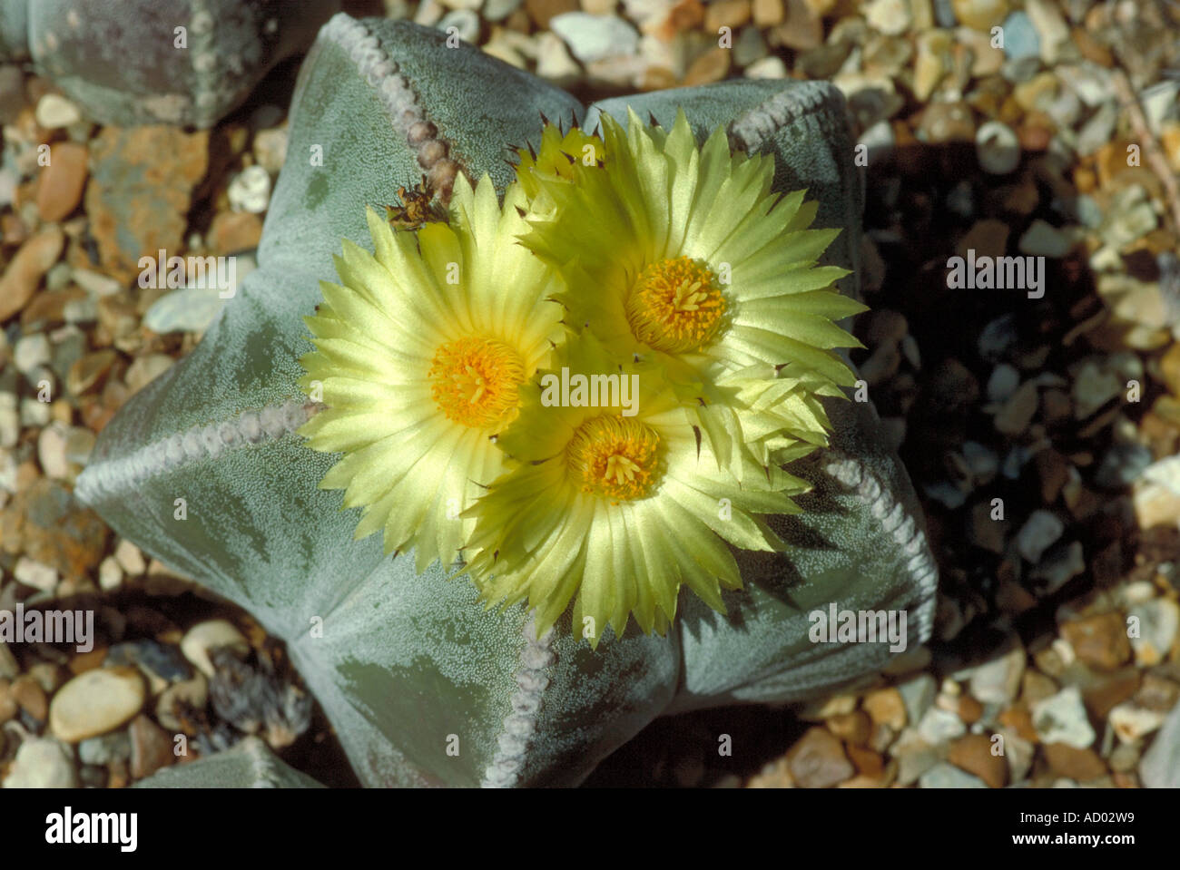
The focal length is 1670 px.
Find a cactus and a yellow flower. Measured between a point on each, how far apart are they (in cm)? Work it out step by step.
Cactus: pixel (431, 621), depth ≈ 23.8 cm
Yellow flower: pixel (427, 366), depth ≈ 20.6 cm
Gap across the image ≈ 3.5 cm
Depth gap = 23.8 − 20.6 = 3.2 cm
Straight-line distance = √(gap across the image² + depth gap²) = √(3.5² + 3.2²) = 4.7 cm
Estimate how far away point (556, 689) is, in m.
0.235
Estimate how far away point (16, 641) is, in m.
0.313
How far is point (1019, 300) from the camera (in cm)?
32.3
